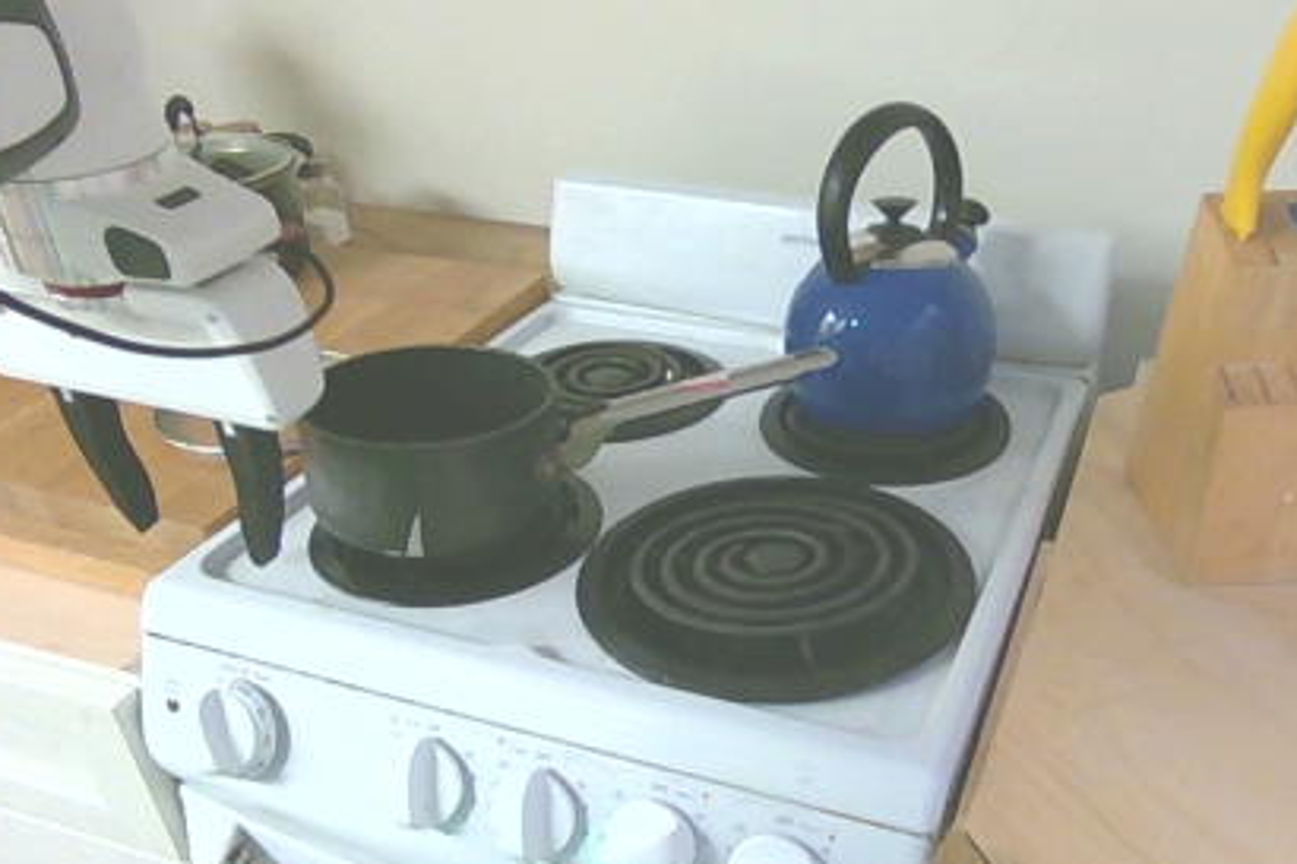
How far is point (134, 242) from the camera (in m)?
0.542
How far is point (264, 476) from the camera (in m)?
0.648
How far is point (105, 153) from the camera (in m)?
0.542
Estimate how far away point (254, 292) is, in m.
0.569
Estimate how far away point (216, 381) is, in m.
0.593
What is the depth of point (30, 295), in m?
0.612
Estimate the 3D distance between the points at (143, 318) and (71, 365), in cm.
6.7
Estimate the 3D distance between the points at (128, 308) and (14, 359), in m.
0.099
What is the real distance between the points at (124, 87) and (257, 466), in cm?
18.9
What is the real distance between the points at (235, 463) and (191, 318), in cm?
8.4
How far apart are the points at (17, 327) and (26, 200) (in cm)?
11.1
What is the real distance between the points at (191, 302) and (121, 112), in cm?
8.6
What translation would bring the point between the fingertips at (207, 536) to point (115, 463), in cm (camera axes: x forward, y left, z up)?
-2.0, 4.1, 4.0
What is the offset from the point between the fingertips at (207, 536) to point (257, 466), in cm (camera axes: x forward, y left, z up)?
-5.3, -5.1, 3.6
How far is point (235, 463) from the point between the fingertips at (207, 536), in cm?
8.3
